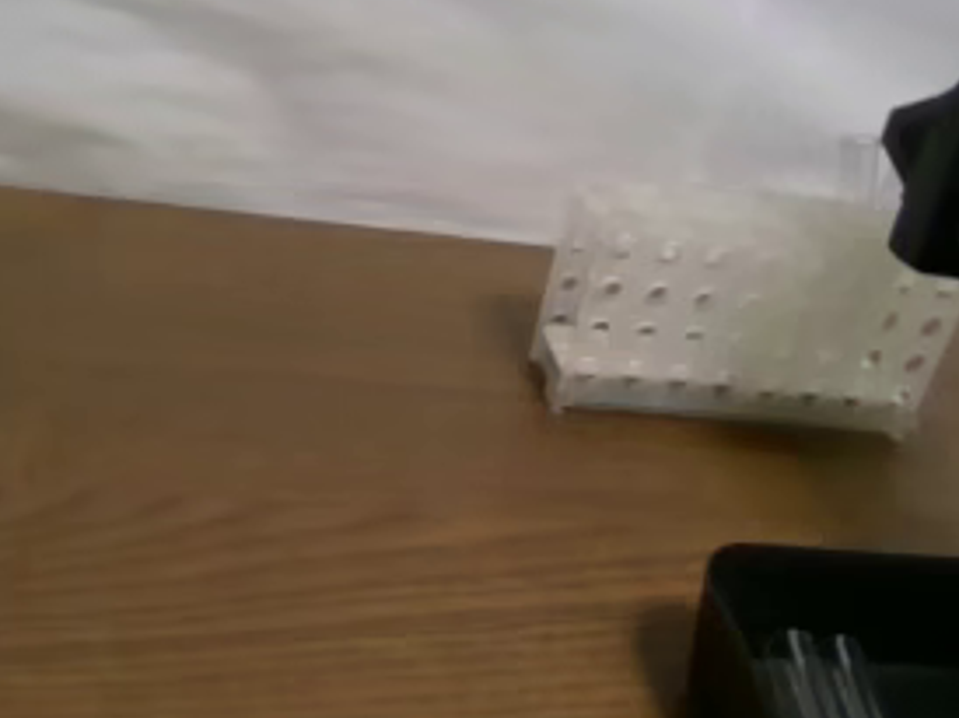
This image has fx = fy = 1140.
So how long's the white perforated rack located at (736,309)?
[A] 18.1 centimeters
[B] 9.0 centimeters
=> [A] 18.1 centimeters
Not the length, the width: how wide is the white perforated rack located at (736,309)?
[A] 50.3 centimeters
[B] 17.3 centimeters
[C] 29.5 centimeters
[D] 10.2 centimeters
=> [D] 10.2 centimeters
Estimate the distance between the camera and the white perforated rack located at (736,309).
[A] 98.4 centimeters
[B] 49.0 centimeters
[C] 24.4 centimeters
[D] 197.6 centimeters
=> [B] 49.0 centimeters
